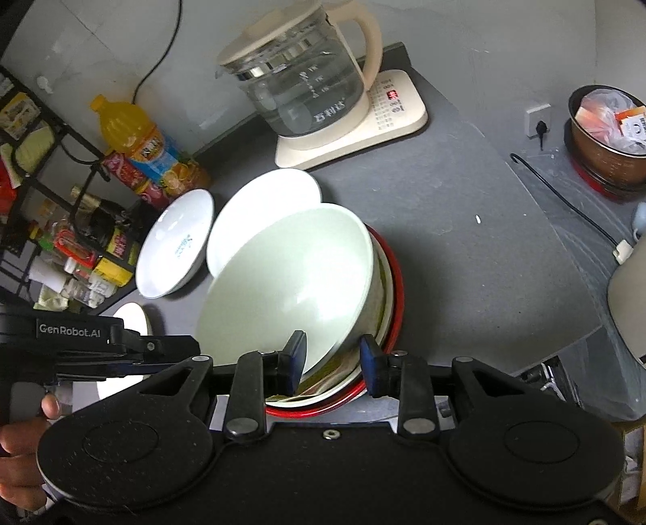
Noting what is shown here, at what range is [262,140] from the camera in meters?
0.50

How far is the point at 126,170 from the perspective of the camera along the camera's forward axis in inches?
17.22

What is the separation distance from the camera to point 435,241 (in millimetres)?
273

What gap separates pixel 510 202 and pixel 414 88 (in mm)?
222

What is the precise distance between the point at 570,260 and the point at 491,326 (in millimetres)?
100

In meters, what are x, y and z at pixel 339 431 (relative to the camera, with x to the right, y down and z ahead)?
(0.002, 0.034, 0.056)

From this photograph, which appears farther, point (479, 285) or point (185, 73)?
point (185, 73)

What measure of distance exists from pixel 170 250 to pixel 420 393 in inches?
19.97

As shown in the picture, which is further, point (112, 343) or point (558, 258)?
point (558, 258)

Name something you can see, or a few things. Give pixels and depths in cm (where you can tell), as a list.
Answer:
- pale green bowl [299,278]: 22.0 cm
- red-rimmed dish [394,307]
- dark counter [464,242]: 25.8 cm

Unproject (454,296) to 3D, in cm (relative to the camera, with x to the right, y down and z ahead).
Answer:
(10.7, 2.5, 24.3)

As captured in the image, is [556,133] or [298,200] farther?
[556,133]

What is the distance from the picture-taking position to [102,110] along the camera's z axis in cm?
32.0

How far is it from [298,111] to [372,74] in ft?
0.46

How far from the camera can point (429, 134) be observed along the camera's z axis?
0.33 m

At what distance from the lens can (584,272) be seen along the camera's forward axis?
38.5 centimetres

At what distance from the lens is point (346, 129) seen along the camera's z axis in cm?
35.6

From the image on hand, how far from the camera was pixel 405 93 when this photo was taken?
0.35 meters
